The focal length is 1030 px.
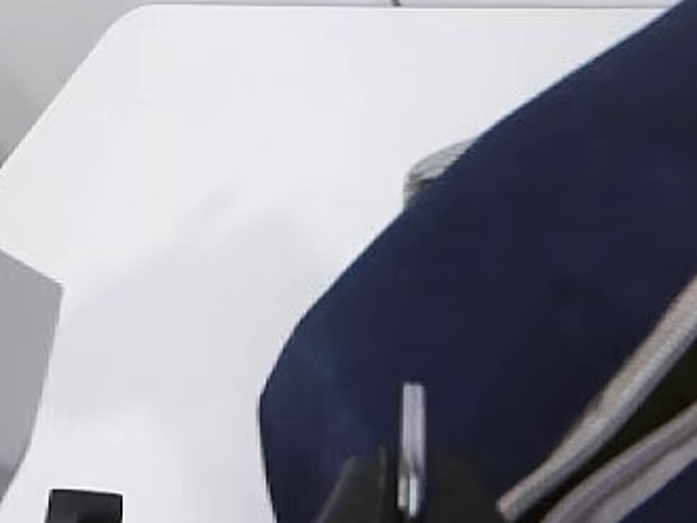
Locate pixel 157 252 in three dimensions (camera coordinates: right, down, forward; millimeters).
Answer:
(-111, -5, 611)

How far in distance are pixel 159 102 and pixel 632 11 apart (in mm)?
313

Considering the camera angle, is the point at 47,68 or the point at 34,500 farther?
the point at 47,68

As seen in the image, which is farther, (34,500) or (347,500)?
(34,500)

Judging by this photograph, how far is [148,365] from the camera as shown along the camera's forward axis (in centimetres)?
55.9

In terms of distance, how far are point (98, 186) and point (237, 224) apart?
127mm

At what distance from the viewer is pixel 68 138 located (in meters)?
0.722

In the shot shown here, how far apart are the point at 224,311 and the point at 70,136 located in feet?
0.766

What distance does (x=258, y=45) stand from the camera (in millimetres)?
689

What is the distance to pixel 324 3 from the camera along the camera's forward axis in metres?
0.698

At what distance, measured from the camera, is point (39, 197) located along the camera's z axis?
2.287ft

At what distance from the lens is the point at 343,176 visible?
0.580m

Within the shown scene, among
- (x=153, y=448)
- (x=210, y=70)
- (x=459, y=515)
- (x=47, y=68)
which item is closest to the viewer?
(x=459, y=515)

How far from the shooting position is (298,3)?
0.709 meters

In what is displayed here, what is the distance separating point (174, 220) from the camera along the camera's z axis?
24.45 inches

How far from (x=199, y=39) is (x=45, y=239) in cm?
17.3

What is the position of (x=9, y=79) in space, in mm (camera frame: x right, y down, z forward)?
(-303, -163, 965)

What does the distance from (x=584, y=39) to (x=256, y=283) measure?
22.1 cm

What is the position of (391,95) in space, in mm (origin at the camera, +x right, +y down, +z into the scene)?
(25, -95, 601)

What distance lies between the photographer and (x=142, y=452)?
1.722 ft

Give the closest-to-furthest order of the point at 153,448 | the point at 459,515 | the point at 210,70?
the point at 459,515, the point at 153,448, the point at 210,70

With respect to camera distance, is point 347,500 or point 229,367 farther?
point 229,367

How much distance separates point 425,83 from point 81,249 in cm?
23.2
